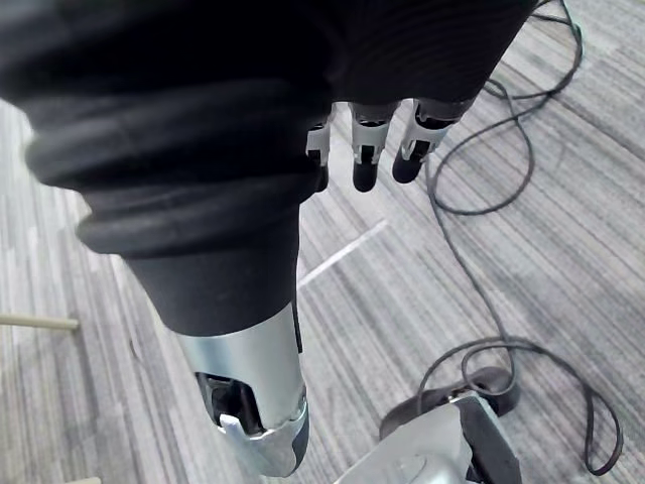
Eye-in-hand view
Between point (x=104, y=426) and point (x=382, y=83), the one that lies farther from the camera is point (x=104, y=426).
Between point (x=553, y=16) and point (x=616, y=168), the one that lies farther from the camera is point (x=553, y=16).
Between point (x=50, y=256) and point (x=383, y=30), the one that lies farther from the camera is point (x=50, y=256).
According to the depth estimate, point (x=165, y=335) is 25.4 inches from the camera.
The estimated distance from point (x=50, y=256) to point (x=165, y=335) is 22.3 inches.
